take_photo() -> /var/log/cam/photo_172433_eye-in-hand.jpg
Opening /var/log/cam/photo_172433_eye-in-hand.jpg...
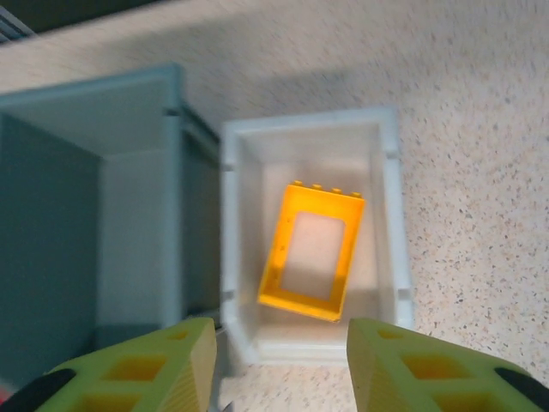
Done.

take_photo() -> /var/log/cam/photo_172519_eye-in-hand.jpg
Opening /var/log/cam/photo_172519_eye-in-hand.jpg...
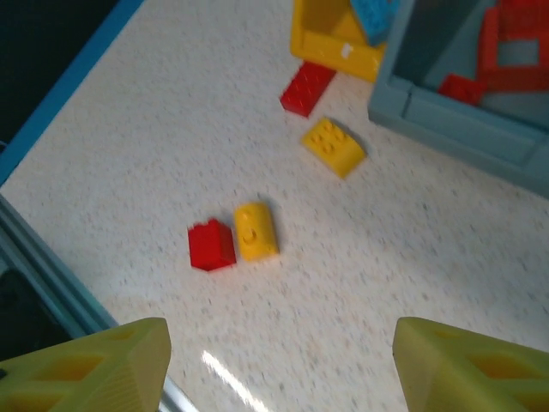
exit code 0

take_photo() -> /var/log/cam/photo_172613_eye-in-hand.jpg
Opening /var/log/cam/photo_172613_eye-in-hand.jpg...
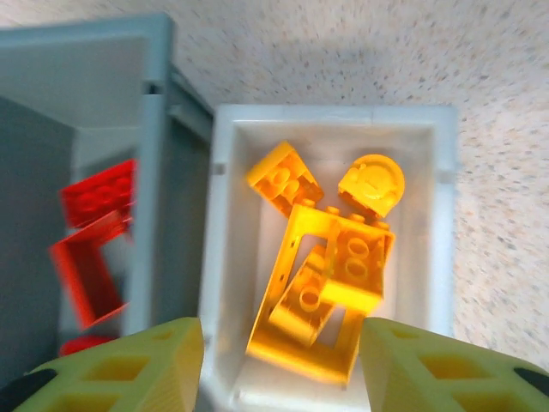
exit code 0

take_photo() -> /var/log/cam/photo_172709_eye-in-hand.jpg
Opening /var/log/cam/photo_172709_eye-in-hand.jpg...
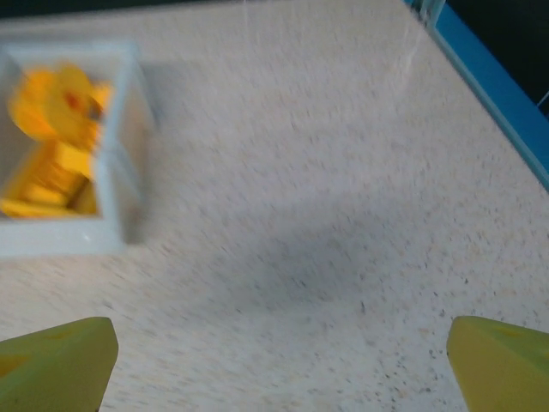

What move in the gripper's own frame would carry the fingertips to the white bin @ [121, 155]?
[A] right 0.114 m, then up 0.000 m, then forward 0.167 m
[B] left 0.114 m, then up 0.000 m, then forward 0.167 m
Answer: [B]
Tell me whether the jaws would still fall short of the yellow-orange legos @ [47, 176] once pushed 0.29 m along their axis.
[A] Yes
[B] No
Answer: [B]
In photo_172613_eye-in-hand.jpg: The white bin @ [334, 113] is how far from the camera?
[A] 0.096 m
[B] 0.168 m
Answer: [B]
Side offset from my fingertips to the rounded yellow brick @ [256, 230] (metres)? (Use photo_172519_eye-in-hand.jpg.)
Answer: Left 0.020 m.
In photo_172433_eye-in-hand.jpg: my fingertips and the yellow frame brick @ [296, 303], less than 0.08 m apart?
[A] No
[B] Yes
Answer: [A]
